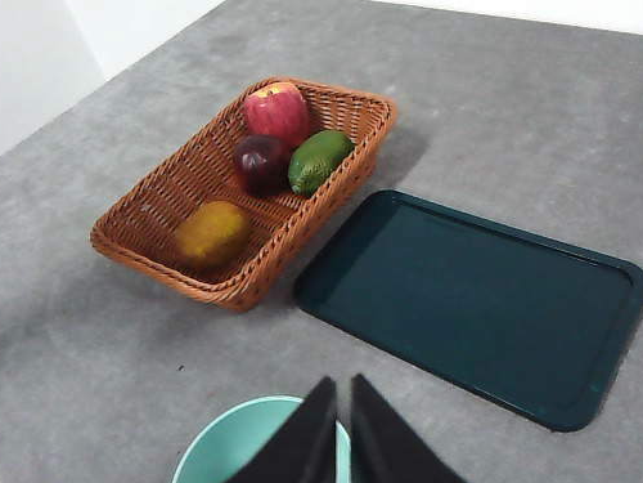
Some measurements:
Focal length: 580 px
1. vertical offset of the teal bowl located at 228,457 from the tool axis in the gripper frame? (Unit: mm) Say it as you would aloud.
Down two hundred one millimetres.
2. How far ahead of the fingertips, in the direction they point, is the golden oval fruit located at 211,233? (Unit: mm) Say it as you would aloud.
Three hundred ninety-four millimetres.
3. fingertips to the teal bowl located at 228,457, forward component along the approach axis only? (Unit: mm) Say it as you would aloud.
Two hundred eighteen millimetres.
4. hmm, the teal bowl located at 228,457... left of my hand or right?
Left.
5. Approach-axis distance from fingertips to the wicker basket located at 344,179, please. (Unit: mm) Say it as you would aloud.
Four hundred seventeen millimetres.
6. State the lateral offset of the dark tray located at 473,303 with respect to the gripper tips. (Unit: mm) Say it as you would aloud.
Right one hundred ten millimetres.
